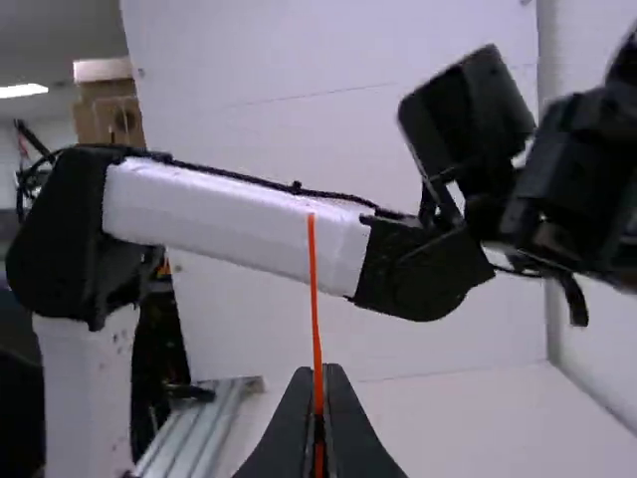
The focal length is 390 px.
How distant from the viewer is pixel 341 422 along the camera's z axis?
0.065m

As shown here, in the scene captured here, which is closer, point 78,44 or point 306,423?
point 306,423

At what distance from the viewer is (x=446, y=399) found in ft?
2.436

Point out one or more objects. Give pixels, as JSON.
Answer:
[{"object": "thin red strand", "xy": [314, 300]}]

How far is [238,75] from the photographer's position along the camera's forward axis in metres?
0.748

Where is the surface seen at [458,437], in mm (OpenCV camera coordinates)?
(228, 320, 639)

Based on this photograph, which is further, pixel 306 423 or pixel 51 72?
pixel 51 72

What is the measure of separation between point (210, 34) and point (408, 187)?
481mm

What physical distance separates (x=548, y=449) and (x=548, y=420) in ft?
0.239

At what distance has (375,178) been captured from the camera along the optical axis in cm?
77.5

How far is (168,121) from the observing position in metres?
0.767

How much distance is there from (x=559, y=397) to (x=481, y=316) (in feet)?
0.648

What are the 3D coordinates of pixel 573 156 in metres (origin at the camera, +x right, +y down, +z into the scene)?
(0.097, -0.033, 0.148)

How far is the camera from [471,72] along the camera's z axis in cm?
21.2

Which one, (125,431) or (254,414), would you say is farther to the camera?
(254,414)

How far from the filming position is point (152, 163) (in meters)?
0.280

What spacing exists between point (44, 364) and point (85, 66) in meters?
2.920

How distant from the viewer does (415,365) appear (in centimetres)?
83.6
